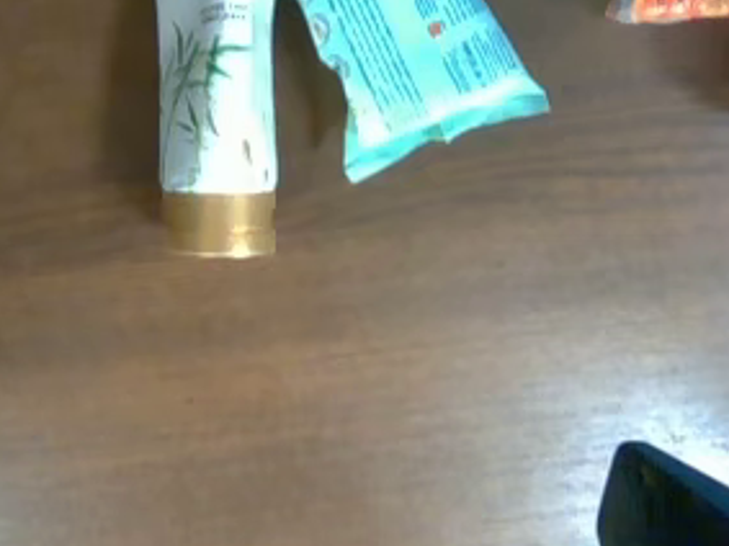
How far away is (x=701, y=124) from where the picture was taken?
0.406 meters

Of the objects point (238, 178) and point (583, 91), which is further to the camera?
point (583, 91)

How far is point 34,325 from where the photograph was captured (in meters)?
0.367

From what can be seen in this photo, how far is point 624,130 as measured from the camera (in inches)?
15.75

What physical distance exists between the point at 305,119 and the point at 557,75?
113 millimetres

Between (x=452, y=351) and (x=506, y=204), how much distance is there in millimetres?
72

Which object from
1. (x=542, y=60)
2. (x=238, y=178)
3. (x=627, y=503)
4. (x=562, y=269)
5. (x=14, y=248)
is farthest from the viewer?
(x=562, y=269)

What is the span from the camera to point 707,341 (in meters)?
0.433

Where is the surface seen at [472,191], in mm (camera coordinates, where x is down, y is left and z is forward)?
(-37, -47, 393)

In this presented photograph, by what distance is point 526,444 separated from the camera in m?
0.428

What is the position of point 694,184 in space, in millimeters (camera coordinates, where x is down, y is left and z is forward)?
(-42, -146, 413)

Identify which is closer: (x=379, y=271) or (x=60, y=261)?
(x=60, y=261)

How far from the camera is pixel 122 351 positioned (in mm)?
378

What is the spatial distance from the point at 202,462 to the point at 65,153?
0.159 meters

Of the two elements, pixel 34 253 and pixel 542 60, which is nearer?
pixel 34 253

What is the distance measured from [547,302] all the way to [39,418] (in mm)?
242

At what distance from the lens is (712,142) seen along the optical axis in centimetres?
40.9

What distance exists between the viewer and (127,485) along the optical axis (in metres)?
0.394

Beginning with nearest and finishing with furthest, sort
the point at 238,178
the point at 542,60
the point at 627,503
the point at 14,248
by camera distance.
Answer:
1. the point at 627,503
2. the point at 238,178
3. the point at 14,248
4. the point at 542,60

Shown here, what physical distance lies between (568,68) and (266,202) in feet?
0.503

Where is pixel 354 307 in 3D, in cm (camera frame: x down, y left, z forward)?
(1.6, 0.6, 39.5)

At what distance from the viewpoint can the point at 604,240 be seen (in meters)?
0.411

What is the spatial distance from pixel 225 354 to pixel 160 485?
72mm
